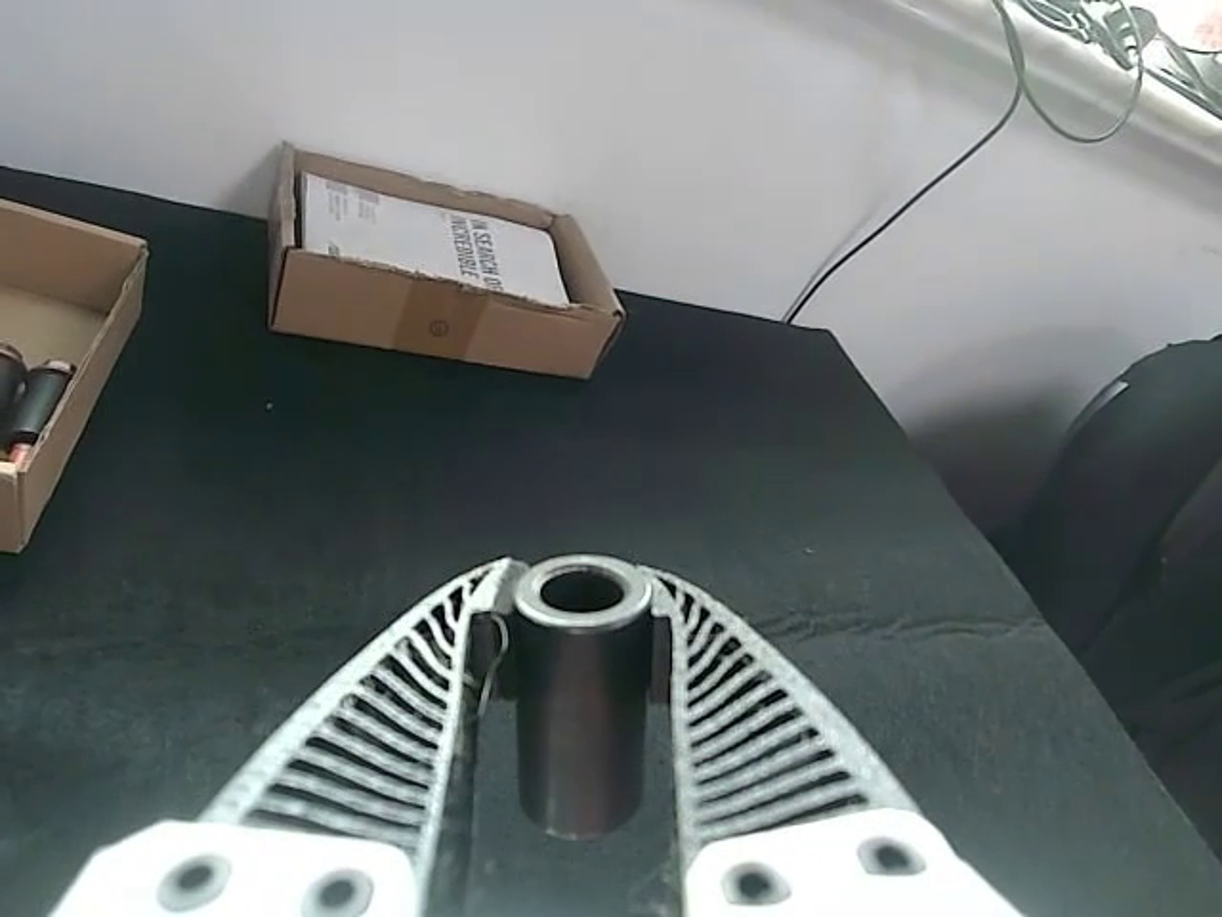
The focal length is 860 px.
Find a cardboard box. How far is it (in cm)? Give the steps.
Location: (329, 297)
Edge pixels: (272, 236), (611, 290)
Apparent size = √((611 − 272)² + (290 − 236)²) = 343 px
True size ≈ 18.9 cm
Depth = focal length × true size / apparent size = 860 × 18.9 / 343 = 47.4 cm
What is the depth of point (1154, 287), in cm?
78.2
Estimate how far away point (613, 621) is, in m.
0.116
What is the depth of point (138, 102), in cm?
45.8
